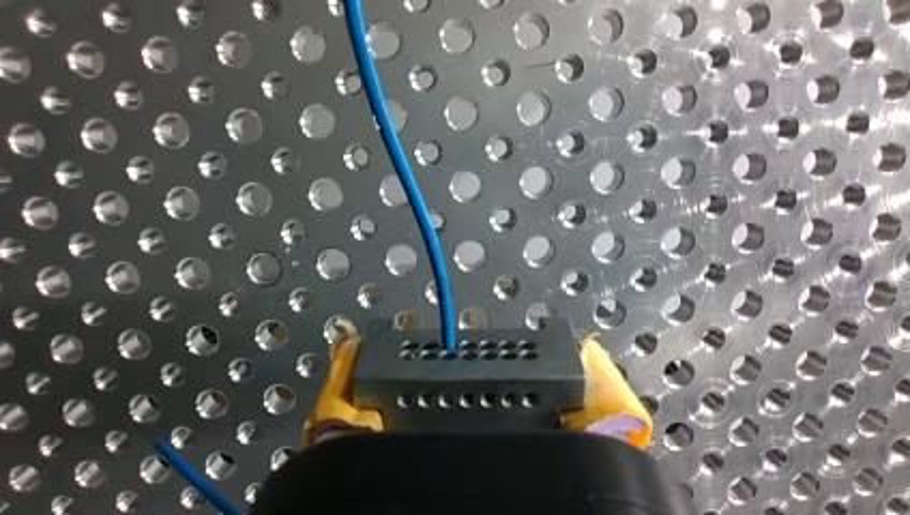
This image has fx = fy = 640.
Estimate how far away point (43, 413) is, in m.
0.194
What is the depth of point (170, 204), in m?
0.183
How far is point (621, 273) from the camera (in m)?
0.190
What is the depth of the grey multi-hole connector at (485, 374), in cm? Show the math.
Physical span ≈ 4.1 cm
Opposite edges: (354, 376), (582, 373)
Apparent span = √((582 − 354)² + (376 − 373)²) = 228 px
Depth = focal length × physical span / apparent span = 640 × 4.1 / 228 = 11.5 cm
